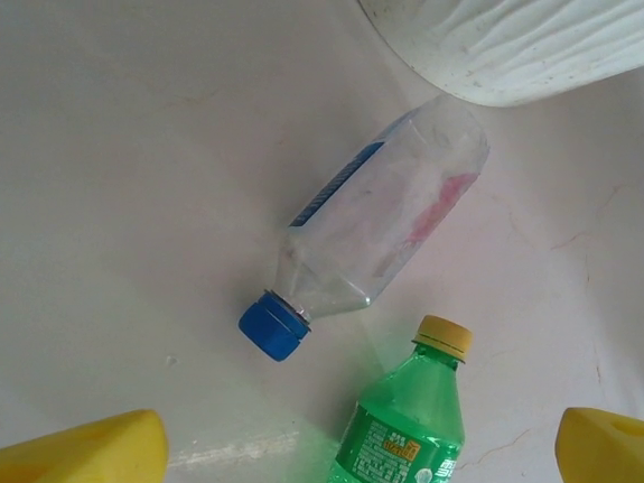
Panning a tight window horizontally from the green bottle seen at (385, 460) toward the blue cap seen at (274, 326): is that a pan to the left or right? -> left
If the photo is rotated 90 degrees clockwise, which ends up farther left: the green bottle seen at (385, 460) or the blue cap seen at (274, 326)? -> the green bottle
Right or left: which direction should I push the bin seen at (532, 45) to widen its gap from the photo's centre line? -> right
If this photo were flipped horizontally, left to right, would the blue cap seen at (274, 326) be on the right or left side of the green bottle seen at (385, 460)? -> right
Would the bin seen at (532, 45) be in the half of this photo touching the neighbouring image if the neighbour went on the left? -> no
